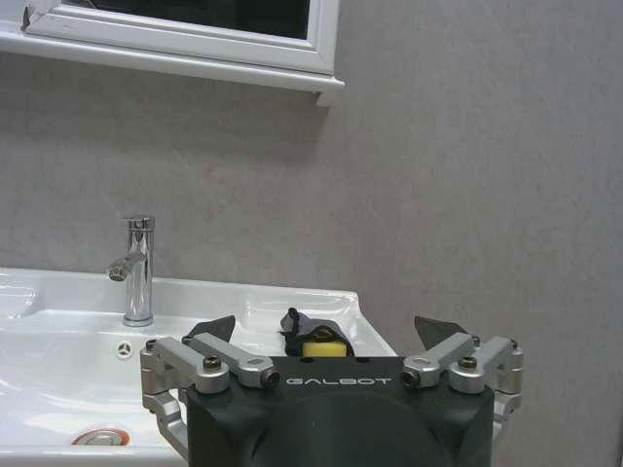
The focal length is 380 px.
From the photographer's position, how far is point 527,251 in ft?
2.655

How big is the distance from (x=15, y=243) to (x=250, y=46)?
0.561m

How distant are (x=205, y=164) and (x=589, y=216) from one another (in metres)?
0.817

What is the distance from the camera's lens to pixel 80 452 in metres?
0.281

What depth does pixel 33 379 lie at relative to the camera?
0.583 meters

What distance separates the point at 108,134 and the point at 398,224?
585 mm

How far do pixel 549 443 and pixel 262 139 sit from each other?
923mm

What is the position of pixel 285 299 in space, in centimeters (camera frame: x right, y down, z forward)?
(-4.1, 12.1, 74.0)

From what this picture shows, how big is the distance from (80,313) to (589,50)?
1.128 metres

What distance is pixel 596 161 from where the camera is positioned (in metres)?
0.804

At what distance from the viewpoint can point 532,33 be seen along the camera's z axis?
76.5 cm

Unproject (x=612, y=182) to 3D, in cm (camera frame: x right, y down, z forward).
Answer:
(66.4, -11.9, 81.4)

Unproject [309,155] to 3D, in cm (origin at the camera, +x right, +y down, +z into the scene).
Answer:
(0.4, -16.0, 74.1)

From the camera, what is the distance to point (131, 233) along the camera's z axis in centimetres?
63.3

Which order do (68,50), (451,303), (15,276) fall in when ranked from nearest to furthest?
(68,50)
(15,276)
(451,303)

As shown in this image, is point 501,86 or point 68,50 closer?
point 68,50

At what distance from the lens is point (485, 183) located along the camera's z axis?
78.4cm

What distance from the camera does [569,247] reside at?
2.685ft

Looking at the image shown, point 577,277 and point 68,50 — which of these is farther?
point 577,277

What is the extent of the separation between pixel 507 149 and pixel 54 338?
907 mm

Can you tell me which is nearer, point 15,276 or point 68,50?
point 68,50

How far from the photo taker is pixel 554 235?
812mm

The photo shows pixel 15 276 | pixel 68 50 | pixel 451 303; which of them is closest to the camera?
pixel 68 50
